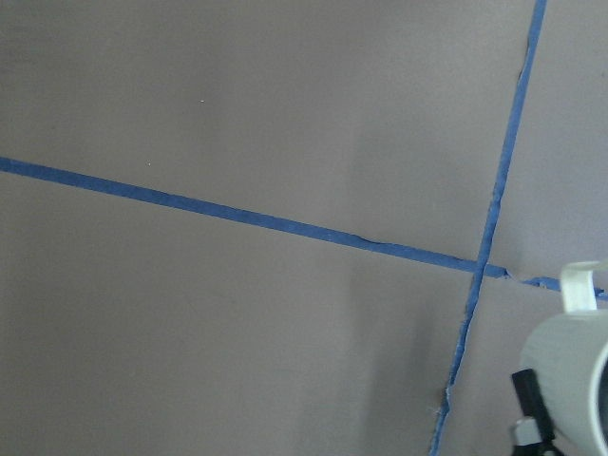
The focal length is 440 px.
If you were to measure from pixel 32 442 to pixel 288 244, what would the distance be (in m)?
0.246

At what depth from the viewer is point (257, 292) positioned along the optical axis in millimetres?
352

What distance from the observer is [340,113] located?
1.152 feet

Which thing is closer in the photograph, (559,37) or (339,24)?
(339,24)

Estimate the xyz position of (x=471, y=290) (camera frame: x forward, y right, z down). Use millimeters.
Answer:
(378, 143, 51)

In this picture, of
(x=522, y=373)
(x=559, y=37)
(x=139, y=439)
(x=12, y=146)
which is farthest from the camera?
(x=559, y=37)

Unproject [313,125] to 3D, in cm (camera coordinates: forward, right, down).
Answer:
(34.9, 0.7, -8.3)

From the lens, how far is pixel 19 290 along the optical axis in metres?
0.326

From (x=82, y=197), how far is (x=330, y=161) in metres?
0.189

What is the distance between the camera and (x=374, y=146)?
0.357 meters

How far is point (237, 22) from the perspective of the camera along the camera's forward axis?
33.4 cm

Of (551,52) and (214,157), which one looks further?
(551,52)

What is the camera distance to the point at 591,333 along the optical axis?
0.228 m

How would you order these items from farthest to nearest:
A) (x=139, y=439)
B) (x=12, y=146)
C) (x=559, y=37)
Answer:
1. (x=559, y=37)
2. (x=139, y=439)
3. (x=12, y=146)

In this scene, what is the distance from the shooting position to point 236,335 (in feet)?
1.155

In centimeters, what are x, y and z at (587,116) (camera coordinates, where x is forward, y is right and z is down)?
(38.3, 24.7, -10.0)

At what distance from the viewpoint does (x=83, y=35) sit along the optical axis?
12.55 inches

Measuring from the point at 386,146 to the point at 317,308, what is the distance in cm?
14.3

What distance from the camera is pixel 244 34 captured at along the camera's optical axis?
13.21 inches

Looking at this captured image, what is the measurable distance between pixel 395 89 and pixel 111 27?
22.0 cm

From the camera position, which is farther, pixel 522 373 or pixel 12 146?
pixel 12 146

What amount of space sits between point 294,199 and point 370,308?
0.360 ft

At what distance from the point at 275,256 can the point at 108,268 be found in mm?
127
